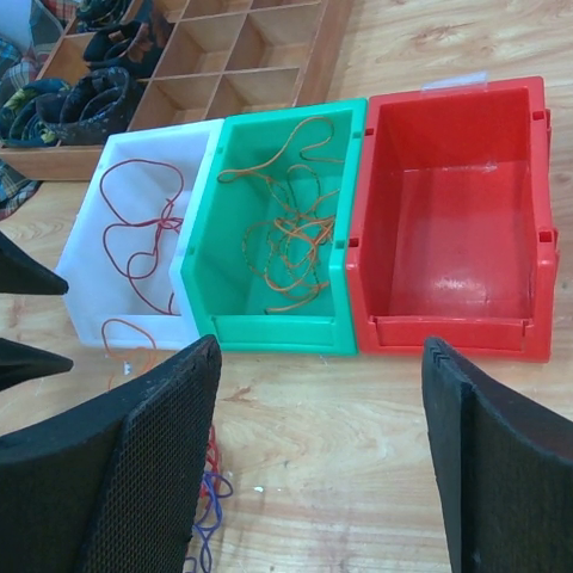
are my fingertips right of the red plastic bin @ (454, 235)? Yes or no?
no

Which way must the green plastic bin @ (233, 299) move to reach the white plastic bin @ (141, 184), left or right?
left

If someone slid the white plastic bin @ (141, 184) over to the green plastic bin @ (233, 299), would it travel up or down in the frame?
down

